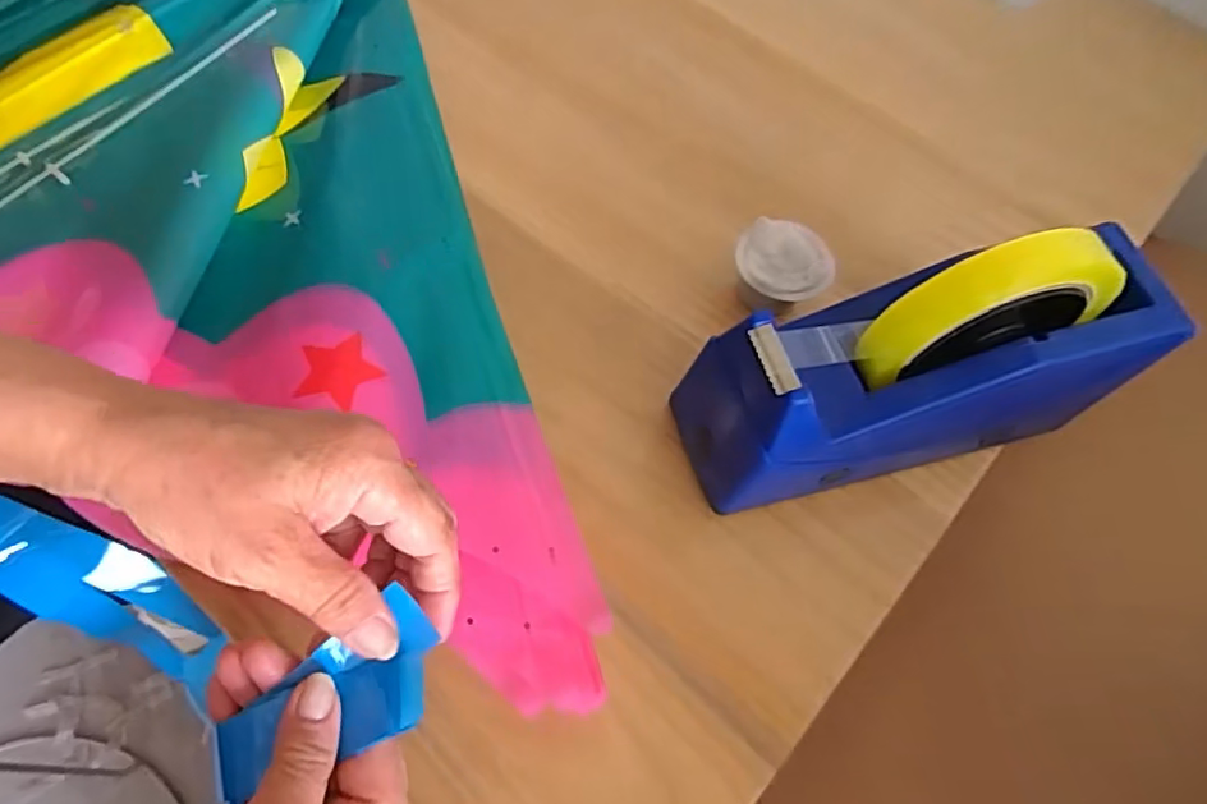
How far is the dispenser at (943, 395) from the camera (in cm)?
34.2
